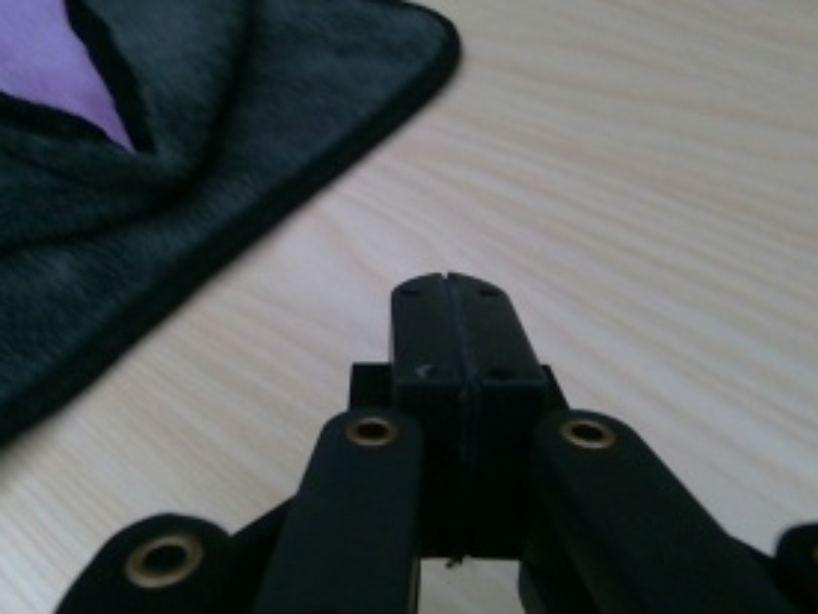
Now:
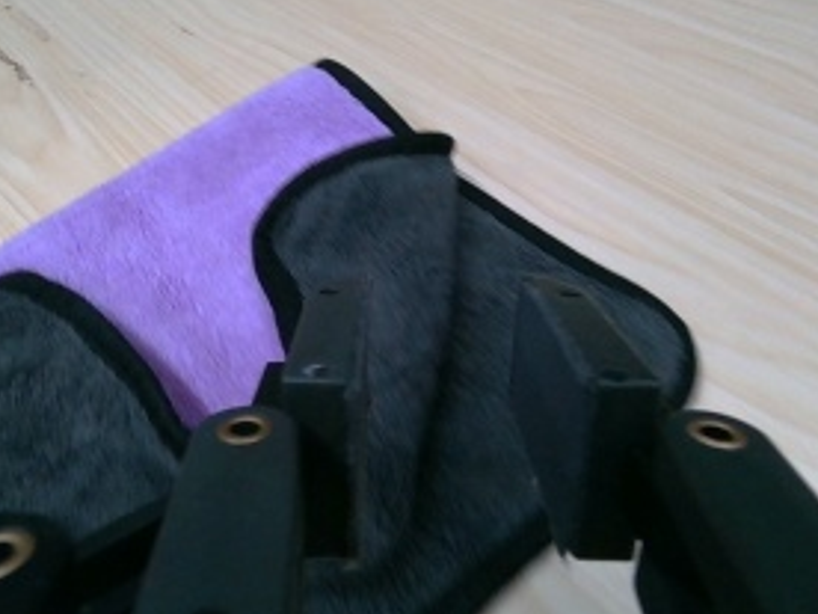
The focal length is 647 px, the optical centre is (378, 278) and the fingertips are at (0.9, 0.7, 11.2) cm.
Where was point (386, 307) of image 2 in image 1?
[182, 19]
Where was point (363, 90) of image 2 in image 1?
out of view
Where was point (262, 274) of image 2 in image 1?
[75, 23]
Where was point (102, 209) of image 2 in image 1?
out of view
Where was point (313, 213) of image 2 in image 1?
out of view
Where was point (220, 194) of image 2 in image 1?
out of view
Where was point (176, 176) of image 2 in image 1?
out of view
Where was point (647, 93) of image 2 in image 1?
out of view
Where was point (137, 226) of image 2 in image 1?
out of view
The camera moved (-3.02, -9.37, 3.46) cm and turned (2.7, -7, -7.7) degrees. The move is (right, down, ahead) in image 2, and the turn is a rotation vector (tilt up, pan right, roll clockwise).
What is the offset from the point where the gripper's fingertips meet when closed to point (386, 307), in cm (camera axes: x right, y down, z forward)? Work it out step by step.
In image 1: (182, 19)
Lens distortion: small
Without the rotation = (182, 19) rotated by (-2.7, 7, 7.7) degrees = (301, 42)
Parallax in y = 42 - 307 = -265 px
Pixels from centre = 42 - 278 = -236 px
Depth = (focal length · move down - pixels from centre · move ahead) / parallax = (647 · (-9.37) - (-236) · 3.46) / (-265) = (-6062.39 - (-816.56)) / (-265) = -5245.83 / (-265) = 19.8 cm
Right of the camera = (x - centre x) · depth / focal length = (386 - 378) · 19.8 / 647 = 0.2 cm
Down from the camera = (y - centre y) · depth / focal length = (307 - 278) · 19.8 / 647 = 0.9 cm
From the fingertips = (right, down, depth) - fingertips = (0.2, 0.9, 19.8) - (0.9, 0.7, 11.2) = (-0.7, 0.2, 8.6) cm
Between the fingers? no
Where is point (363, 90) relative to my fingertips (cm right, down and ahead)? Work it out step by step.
In image 1: out of view, so can't triangulate
Depth ≈ 27.0 cm
Right of the camera = (x - centre x) · depth / focal length = (363 - 378) · 27.0 / 647 = -0.6 cm
Down from the camera = (y - centre y) · depth / focal length = (90 - 278) · 27.0 / 647 = -7.8 cm
From the fingertips = (right, down, depth) - fingertips = (-0.6, -7.8, 27.0) - (0.9, 0.7, 11.2) = (-1.5, -8.5, 15.8) cm
Between the fingers? no
